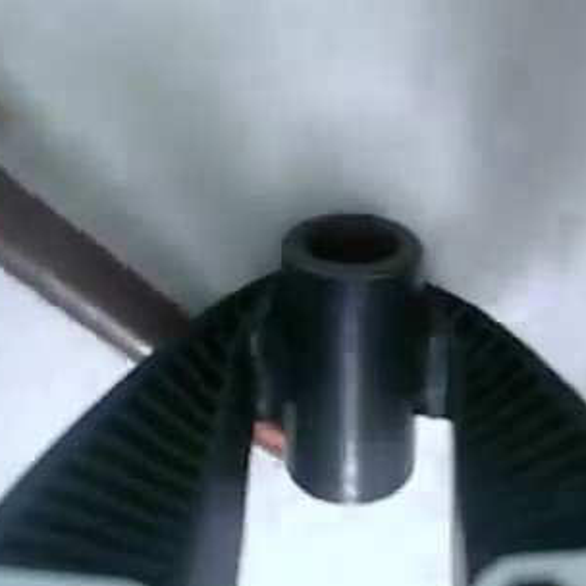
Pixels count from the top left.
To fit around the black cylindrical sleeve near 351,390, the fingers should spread 0.02 metres.
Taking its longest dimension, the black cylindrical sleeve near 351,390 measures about 0.04 metres.
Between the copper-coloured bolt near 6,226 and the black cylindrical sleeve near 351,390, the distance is 0.05 metres.
